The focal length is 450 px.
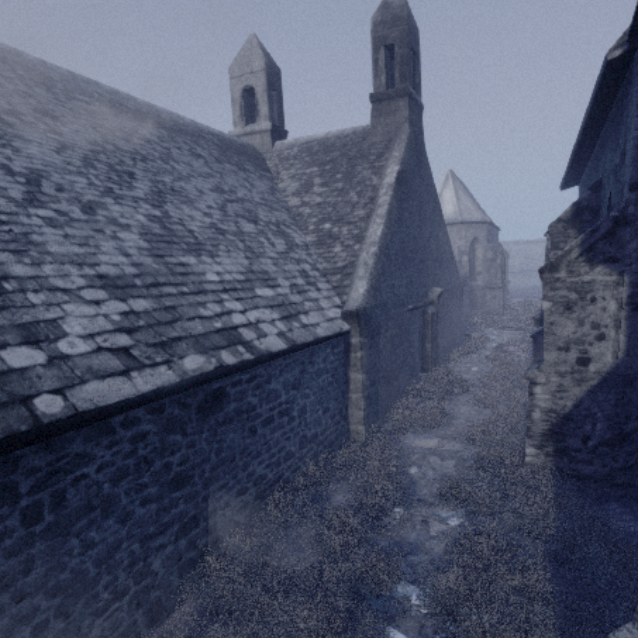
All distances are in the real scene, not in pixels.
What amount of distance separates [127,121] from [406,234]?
7.95 meters

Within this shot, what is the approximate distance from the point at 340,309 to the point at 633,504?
22.2 ft

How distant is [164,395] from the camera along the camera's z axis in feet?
17.2

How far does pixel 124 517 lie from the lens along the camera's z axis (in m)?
4.92

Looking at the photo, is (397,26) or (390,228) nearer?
(390,228)

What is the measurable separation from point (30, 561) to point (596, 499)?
8.09 meters

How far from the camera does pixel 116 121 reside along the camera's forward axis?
1115 cm

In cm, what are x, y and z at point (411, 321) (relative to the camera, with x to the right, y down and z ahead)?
(311, 14, 1468)

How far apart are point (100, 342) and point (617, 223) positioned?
24.9 ft

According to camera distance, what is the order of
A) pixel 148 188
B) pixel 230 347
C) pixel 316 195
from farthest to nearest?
pixel 316 195 → pixel 148 188 → pixel 230 347

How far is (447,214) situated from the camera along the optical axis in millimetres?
36434

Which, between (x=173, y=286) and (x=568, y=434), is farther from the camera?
(x=568, y=434)

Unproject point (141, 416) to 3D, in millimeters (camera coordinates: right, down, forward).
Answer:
(-1982, 1116, 5171)

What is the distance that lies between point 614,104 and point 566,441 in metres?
6.68

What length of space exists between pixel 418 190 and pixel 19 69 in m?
11.1

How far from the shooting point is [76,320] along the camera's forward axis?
17.3ft

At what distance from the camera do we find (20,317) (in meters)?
4.83

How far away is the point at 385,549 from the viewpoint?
6.27 meters

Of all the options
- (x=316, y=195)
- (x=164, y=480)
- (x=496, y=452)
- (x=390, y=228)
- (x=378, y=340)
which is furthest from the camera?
(x=316, y=195)

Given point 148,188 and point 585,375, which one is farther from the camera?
point 148,188

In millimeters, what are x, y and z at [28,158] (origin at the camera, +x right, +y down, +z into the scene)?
(-4383, -2408, 7399)

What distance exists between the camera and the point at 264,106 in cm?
1793

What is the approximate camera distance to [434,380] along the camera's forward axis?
14.7 metres
